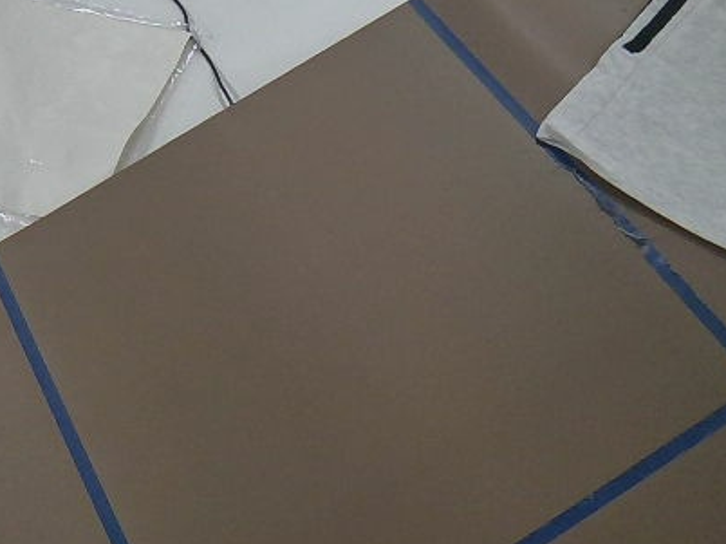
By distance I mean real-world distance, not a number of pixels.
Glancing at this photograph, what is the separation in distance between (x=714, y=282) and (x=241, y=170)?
0.348 metres

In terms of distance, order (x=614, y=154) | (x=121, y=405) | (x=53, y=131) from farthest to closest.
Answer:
(x=53, y=131) > (x=614, y=154) > (x=121, y=405)

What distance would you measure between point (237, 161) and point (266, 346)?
15.8 centimetres

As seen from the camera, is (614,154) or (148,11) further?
(148,11)

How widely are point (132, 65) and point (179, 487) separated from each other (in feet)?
1.537

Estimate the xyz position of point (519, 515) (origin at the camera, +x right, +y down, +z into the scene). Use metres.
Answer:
(0.096, 0.150, 0.520)

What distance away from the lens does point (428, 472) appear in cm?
53.7

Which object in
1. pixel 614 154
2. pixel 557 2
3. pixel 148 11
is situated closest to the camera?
pixel 614 154

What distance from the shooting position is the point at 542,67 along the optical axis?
660 millimetres

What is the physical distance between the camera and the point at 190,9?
34.24 inches

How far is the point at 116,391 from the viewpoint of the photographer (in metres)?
0.585

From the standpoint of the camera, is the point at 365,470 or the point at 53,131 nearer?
the point at 365,470

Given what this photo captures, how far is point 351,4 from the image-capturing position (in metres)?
0.847

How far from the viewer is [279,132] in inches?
26.14

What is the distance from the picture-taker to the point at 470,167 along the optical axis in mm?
631

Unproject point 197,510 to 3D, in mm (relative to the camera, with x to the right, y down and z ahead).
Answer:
(-109, 157, 543)

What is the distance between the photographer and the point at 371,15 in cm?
83.9

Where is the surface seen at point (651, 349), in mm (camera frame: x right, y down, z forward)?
(186, 51, 556)

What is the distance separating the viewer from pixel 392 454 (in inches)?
21.45

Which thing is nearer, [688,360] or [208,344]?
[688,360]

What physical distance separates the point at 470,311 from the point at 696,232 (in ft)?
0.531

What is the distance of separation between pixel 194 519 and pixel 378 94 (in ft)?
1.147
